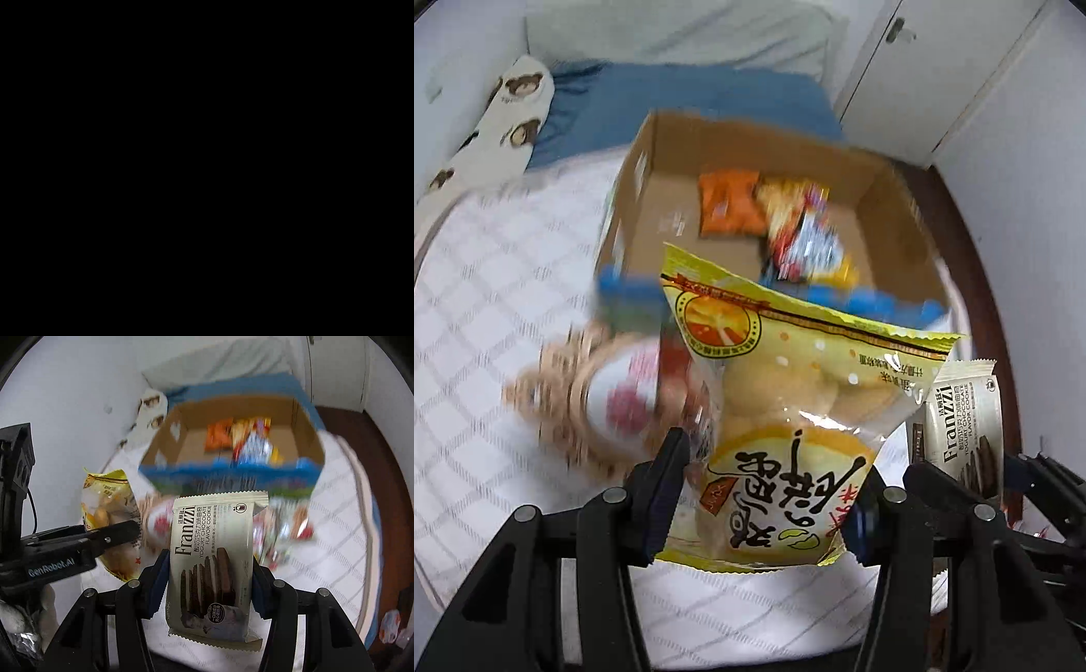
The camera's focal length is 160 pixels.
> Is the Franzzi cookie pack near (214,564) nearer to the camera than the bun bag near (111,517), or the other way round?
the Franzzi cookie pack
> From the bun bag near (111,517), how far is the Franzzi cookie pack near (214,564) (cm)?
14.1 centimetres
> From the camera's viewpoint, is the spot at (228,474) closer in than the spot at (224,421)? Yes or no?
yes
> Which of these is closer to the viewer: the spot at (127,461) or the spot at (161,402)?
the spot at (127,461)
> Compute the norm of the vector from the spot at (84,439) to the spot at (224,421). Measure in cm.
108.7 centimetres
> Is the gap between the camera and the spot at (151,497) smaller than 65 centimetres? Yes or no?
yes
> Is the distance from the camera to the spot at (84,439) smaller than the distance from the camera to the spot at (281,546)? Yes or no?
no
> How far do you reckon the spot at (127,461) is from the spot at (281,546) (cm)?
51.7 centimetres
